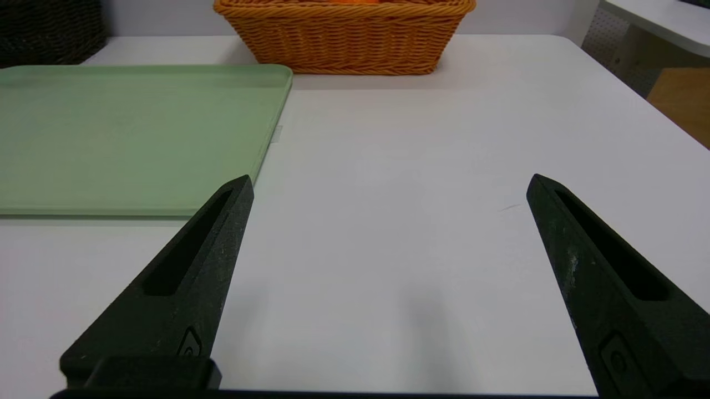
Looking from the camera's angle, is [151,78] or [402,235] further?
[151,78]

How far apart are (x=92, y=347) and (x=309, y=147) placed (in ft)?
0.93

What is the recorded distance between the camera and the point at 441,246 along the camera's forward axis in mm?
242

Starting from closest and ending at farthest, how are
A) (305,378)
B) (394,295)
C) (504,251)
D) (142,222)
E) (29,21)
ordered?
(305,378) → (394,295) → (504,251) → (142,222) → (29,21)

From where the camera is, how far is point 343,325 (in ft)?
0.66

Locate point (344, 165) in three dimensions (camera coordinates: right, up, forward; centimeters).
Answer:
(-1.2, 3.2, 31.2)

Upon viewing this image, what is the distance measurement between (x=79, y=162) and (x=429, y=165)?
0.31 meters

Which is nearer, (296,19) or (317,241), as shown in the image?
(317,241)

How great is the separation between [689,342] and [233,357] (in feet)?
0.61

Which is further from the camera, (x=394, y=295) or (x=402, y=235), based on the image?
(x=402, y=235)

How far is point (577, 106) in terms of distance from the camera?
39.0cm

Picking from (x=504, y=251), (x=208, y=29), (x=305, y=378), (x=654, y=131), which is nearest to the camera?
(x=305, y=378)

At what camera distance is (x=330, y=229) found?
0.839 ft

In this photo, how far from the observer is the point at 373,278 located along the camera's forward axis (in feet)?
0.74

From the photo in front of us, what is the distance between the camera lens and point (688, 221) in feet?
0.85

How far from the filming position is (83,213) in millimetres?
264

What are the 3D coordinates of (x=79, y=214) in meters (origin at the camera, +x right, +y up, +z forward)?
(-0.206, -0.009, 0.264)

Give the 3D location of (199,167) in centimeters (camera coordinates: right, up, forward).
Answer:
(-13.6, 2.9, 30.8)

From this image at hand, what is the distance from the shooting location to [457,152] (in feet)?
1.07

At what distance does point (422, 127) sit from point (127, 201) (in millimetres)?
266

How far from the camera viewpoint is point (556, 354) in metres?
0.19

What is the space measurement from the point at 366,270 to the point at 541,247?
4.69 inches

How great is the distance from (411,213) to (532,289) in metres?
0.09
